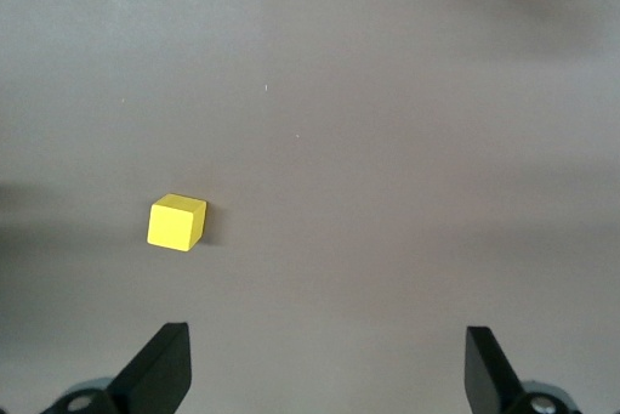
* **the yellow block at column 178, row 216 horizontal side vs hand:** Left.
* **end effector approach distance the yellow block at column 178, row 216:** 37.6 centimeters.
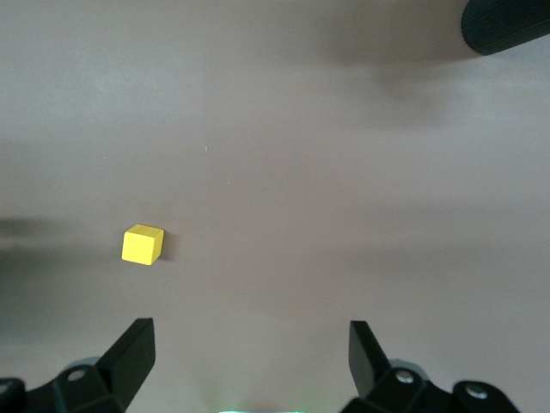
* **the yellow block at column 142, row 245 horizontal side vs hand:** Left.
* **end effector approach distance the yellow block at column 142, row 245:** 37.4 centimeters.
